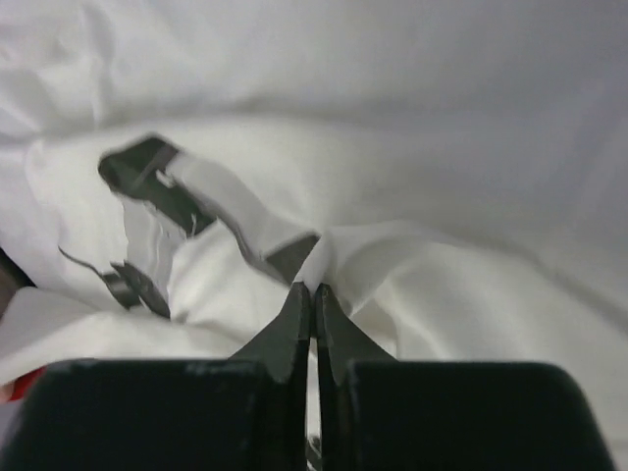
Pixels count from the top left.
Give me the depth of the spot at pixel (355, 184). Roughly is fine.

6 in.

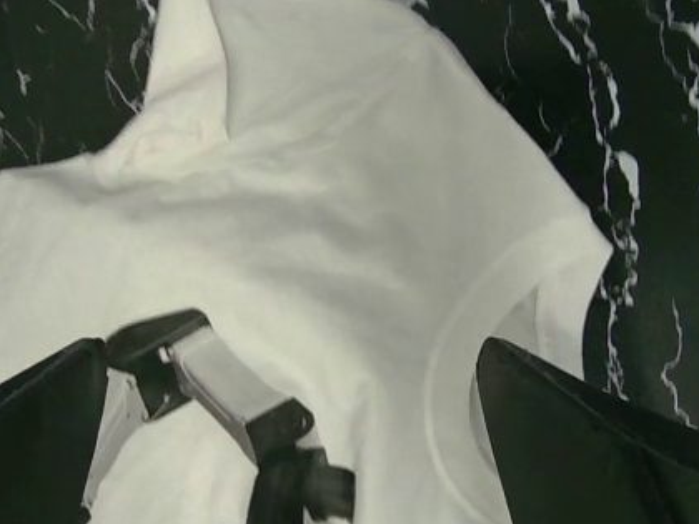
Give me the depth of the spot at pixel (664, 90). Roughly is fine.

15 in.

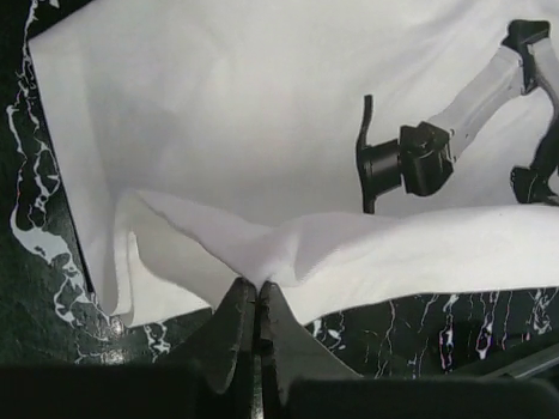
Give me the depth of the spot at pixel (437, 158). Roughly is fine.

15 in.

